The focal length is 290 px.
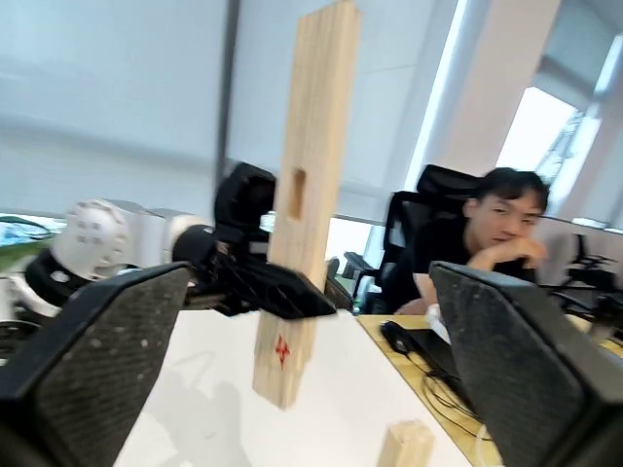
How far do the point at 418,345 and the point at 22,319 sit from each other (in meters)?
0.723

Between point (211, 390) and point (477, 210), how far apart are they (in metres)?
0.856

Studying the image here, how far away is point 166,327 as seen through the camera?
0.085 metres

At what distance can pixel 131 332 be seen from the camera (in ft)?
0.227

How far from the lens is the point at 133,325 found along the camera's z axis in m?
0.070

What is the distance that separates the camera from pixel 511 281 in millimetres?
73

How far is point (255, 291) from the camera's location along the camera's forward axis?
20.9 cm

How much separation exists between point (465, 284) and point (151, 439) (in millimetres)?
475

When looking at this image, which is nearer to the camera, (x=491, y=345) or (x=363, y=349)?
(x=491, y=345)

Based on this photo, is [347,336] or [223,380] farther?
[347,336]

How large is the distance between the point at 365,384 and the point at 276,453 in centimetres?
22.4

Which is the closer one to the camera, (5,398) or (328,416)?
(5,398)

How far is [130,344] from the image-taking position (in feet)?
0.226

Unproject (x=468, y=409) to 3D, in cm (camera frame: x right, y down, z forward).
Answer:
(31.1, 31.3, 58.6)

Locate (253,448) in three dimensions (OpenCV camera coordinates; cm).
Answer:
(-8.2, 28.0, 42.0)

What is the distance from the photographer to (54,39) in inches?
41.67

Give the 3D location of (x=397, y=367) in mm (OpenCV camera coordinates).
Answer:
(192, 258, 658)

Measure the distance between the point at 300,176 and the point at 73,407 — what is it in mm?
167

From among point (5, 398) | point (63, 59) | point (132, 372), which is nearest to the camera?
point (5, 398)

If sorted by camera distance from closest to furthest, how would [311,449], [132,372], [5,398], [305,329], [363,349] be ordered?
1. [5,398]
2. [132,372]
3. [305,329]
4. [311,449]
5. [363,349]

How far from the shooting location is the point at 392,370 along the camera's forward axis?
0.637 metres

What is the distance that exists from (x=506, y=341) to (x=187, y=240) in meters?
0.228

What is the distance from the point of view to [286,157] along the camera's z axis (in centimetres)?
19.7
